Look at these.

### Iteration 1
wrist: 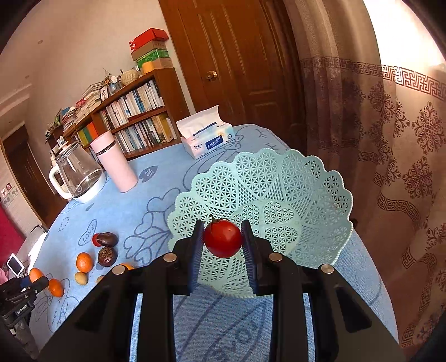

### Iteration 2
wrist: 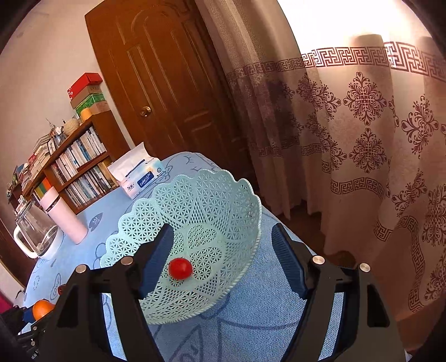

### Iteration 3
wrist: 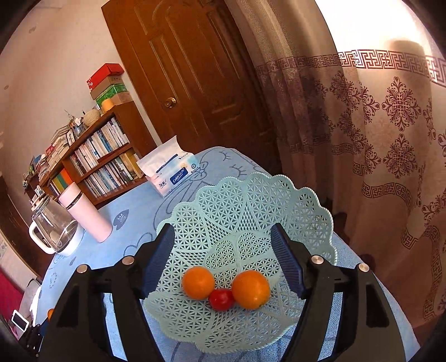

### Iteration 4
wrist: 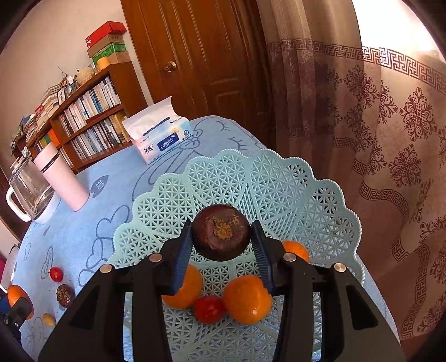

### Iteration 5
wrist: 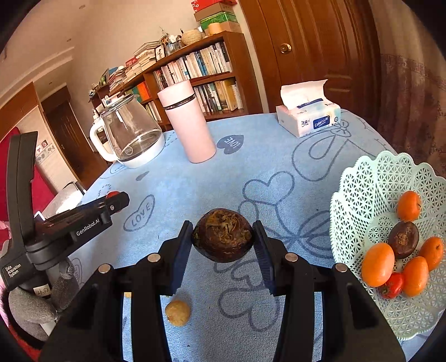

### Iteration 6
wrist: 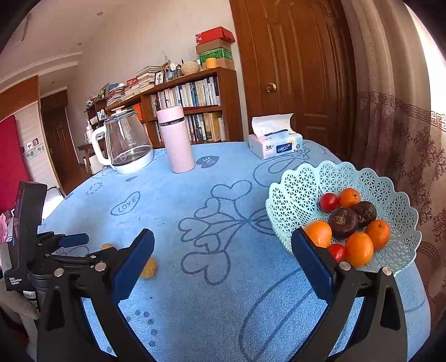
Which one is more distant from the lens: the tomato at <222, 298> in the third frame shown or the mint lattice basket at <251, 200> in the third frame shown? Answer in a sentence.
Between the tomato at <222, 298> in the third frame shown and the mint lattice basket at <251, 200> in the third frame shown, the one lying at greater depth is the mint lattice basket.
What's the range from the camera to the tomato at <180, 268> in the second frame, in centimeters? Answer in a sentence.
The image puts the tomato at <180, 268> in the second frame at a depth of 16.4 cm.
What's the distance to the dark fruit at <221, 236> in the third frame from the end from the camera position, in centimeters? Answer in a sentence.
The camera is separated from the dark fruit at <221, 236> in the third frame from the end by 10.6 cm.
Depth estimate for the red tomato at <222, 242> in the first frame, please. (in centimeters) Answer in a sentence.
From where the picture was taken, the red tomato at <222, 242> in the first frame is about 11.0 cm away.
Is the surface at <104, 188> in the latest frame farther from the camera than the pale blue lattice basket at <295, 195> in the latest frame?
Yes.
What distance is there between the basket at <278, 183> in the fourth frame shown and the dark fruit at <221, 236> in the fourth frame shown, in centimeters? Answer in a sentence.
The direct distance between the basket at <278, 183> in the fourth frame shown and the dark fruit at <221, 236> in the fourth frame shown works out to 10.0 cm.
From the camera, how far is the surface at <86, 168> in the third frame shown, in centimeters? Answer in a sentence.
Relative to the camera, the surface at <86, 168> in the third frame shown sits at a depth of 113.3 cm.
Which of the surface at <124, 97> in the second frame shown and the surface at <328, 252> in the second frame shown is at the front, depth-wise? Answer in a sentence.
Between the surface at <124, 97> in the second frame shown and the surface at <328, 252> in the second frame shown, the one more in the foreground is the surface at <328, 252> in the second frame shown.
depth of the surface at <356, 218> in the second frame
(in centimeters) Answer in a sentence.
The distance between the lens and the surface at <356, 218> in the second frame is 49.5 cm.
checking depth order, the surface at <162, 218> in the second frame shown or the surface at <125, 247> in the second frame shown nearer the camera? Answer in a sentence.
Between the surface at <162, 218> in the second frame shown and the surface at <125, 247> in the second frame shown, the lens is nearest to the surface at <125, 247> in the second frame shown.
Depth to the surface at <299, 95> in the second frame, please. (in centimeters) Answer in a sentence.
The distance between the lens and the surface at <299, 95> in the second frame is 60.4 cm.
